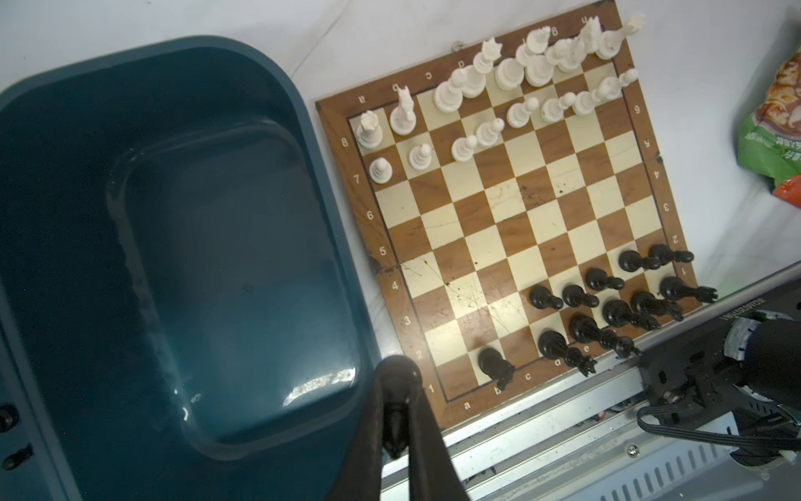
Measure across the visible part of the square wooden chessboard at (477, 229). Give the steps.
Real size: about 23.9 cm
Endpoints: (373, 267), (663, 164)
Size in the image = sqrt((663 - 373)^2 + (267 - 164)^2) = 308 px
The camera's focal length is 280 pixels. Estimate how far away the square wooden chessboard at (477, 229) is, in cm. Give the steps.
Distance from the camera = focal length * real size / size in the image = 280 * 23.9 / 308 = 21.7 cm
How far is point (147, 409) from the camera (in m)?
0.181
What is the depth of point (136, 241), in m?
0.196
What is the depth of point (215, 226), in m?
0.202
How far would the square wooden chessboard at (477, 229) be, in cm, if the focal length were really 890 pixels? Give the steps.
Distance from the camera = focal length * real size / size in the image = 890 * 23.9 / 308 = 69.1 cm
